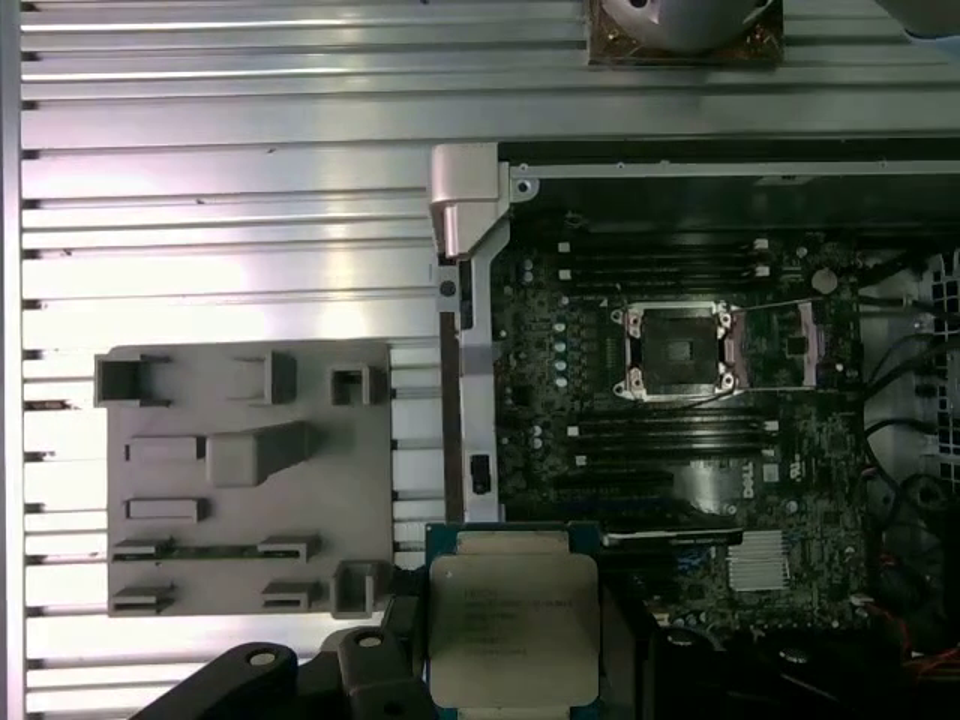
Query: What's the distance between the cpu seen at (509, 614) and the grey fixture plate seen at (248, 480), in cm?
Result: around 22 centimeters
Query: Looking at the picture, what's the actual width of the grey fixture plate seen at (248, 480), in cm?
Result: around 22 centimeters
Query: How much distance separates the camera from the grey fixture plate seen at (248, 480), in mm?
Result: around 317 millimeters
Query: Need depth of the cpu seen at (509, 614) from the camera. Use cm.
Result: around 14 centimeters
